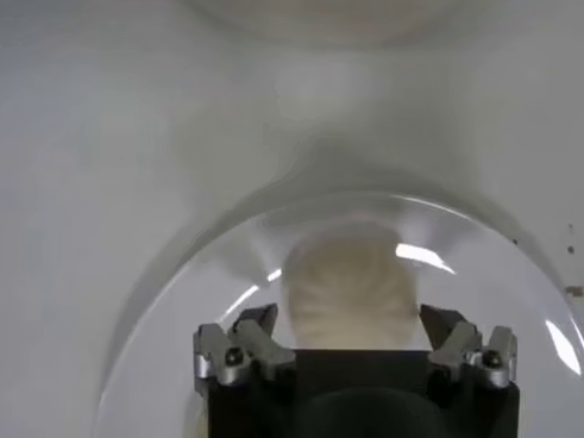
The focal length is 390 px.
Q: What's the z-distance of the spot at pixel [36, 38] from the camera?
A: Maybe 0.262 m.
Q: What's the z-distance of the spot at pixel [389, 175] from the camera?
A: Maybe 0.257 m.
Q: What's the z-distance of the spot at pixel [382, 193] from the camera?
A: Maybe 0.250 m.
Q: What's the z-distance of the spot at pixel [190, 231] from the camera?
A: Maybe 0.253 m.
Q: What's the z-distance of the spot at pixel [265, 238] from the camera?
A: Maybe 0.233 m.
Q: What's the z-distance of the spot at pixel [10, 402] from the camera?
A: Maybe 0.246 m.
